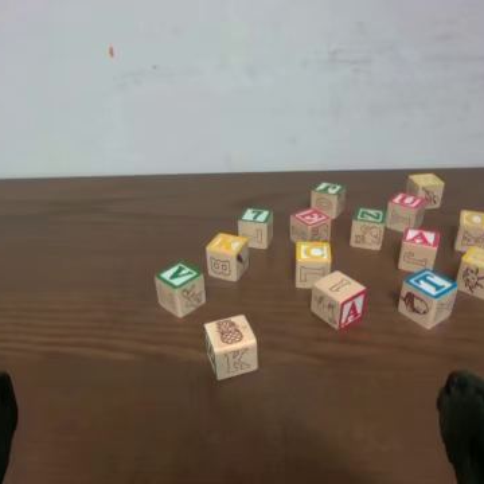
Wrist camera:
**What's the grasp width for the pale block near (227, 256)?
(1) 7.4 centimetres
(2) 1.1 centimetres
(3) 3.9 centimetres
(4) 2.0 centimetres**
3

**How far into the scene is the pale block near (227, 256), counting from the camera?
(1) 25.0 centimetres
(2) 38.9 centimetres
(3) 94.0 centimetres
(4) 60.5 centimetres**
2

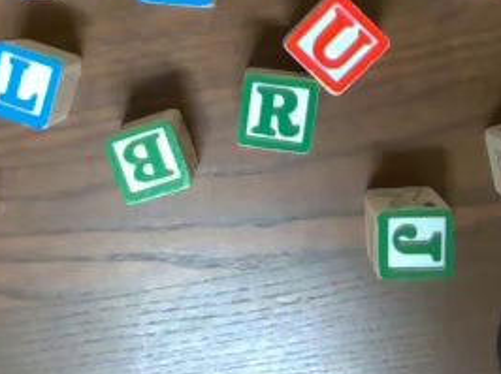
**What's the grasp width for the green-framed block near (279, 113)?
(1) 1.6 centimetres
(2) 2.9 centimetres**
2

**How far into the scene is the green-framed block near (279, 113), counting from the camera?
(1) 24.5 centimetres
(2) 17.2 centimetres**
1

